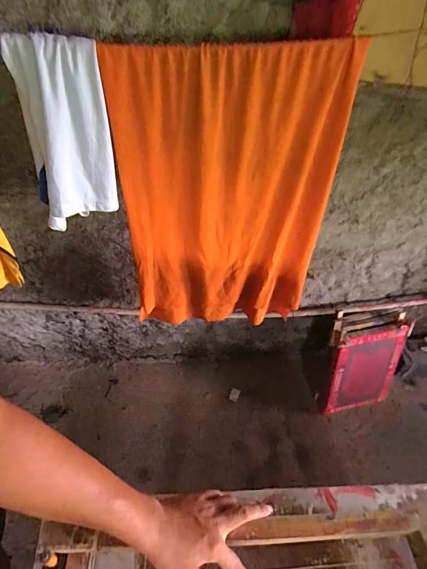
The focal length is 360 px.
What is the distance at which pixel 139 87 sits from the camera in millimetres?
667

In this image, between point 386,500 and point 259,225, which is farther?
point 259,225

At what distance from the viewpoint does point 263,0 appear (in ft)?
2.147

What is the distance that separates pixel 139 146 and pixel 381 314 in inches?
42.49

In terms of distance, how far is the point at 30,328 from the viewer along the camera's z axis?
52.96 inches

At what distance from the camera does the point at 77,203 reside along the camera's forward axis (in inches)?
29.56

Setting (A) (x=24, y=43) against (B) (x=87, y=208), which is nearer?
(A) (x=24, y=43)

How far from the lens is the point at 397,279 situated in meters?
1.340

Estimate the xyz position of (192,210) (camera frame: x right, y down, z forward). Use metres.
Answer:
(-0.052, -0.189, 0.910)

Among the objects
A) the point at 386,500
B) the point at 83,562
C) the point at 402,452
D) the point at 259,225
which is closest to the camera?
the point at 83,562

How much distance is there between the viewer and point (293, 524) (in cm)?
50.2

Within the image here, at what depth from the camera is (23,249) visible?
1.089 meters

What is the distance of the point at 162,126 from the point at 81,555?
28.94 inches

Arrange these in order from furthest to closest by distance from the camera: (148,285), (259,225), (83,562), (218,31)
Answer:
(148,285), (259,225), (218,31), (83,562)

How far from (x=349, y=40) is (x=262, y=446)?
1375 mm

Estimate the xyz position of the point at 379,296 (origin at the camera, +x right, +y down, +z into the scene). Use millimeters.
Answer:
(643, 46, 1392)

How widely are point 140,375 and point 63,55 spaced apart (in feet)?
4.050

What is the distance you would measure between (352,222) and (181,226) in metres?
0.562

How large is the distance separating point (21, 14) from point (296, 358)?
4.740 feet

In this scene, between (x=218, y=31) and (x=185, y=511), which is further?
(x=218, y=31)

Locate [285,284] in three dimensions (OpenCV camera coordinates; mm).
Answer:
(216, -1, 1073)

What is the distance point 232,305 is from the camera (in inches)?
43.79

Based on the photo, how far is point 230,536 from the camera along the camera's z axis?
1.587ft
